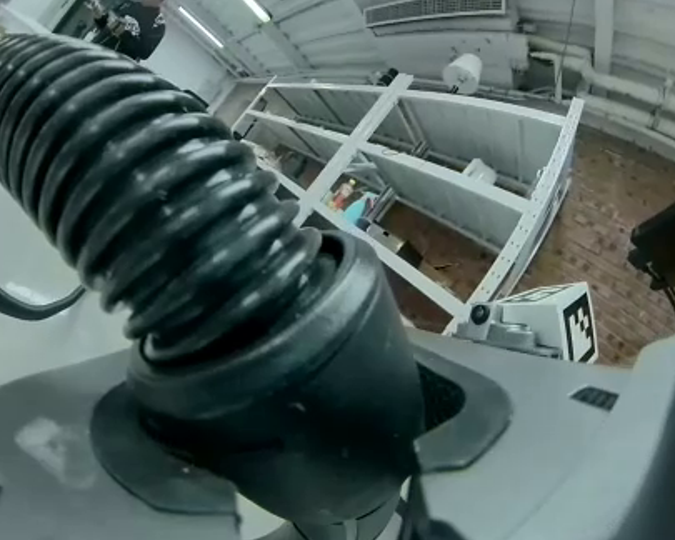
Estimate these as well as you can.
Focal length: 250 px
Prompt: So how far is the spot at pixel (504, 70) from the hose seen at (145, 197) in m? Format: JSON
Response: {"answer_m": 2.14}

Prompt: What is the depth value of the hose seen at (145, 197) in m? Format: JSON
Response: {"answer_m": 0.05}

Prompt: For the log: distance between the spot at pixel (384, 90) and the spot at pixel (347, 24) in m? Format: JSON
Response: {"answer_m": 1.73}

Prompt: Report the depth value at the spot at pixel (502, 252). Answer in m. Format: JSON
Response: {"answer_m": 0.78}

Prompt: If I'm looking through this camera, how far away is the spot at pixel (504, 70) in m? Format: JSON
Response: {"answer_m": 1.25}

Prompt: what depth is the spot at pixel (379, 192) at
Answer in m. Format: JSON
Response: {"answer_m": 1.86}

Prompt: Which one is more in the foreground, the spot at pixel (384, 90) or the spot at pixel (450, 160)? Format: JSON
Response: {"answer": "spot at pixel (384, 90)"}

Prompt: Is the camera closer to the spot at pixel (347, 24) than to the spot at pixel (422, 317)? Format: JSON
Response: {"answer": false}

